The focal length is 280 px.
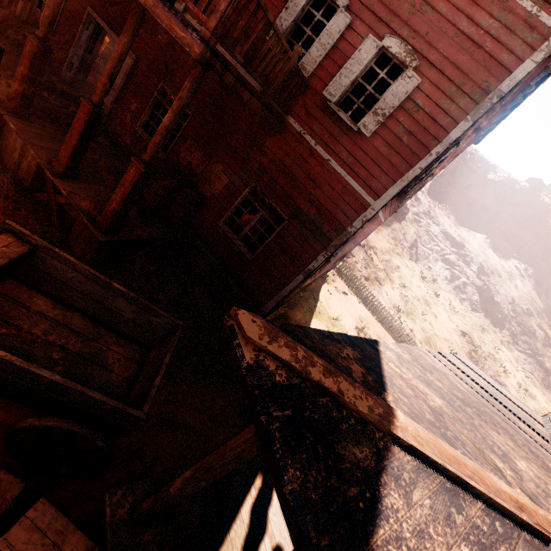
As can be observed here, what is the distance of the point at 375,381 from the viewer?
2.44 m

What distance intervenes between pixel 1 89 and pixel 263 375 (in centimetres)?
935

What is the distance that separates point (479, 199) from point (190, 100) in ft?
203

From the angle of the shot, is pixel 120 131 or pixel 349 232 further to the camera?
pixel 120 131

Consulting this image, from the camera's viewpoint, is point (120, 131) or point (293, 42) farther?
point (120, 131)

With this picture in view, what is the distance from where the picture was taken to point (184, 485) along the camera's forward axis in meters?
2.54

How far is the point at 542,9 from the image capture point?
477 cm

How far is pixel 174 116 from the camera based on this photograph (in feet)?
15.4

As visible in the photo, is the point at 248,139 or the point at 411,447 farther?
the point at 248,139

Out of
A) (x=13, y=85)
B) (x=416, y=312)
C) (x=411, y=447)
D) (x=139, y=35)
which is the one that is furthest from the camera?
(x=416, y=312)

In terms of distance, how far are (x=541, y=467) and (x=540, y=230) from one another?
2695 inches

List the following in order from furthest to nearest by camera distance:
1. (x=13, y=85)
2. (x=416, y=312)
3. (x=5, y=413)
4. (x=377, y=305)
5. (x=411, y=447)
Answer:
1. (x=416, y=312)
2. (x=377, y=305)
3. (x=13, y=85)
4. (x=5, y=413)
5. (x=411, y=447)

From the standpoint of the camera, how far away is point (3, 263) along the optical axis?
3.32m

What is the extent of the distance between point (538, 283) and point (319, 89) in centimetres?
5990

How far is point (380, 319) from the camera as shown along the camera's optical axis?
21.0 metres

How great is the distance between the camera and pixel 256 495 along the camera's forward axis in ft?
13.4

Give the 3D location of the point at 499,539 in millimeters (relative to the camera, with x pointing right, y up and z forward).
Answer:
(1399, -1646, 1719)

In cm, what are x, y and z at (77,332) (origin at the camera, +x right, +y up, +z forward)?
(-283, -82, 394)

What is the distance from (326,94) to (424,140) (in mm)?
2375

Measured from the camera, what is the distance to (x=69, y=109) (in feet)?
26.3

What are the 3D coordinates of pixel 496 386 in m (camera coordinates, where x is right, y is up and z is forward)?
(6.13, -3.07, 7.65)

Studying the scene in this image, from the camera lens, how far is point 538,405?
2473 centimetres

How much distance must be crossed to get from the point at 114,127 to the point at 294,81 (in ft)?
20.2
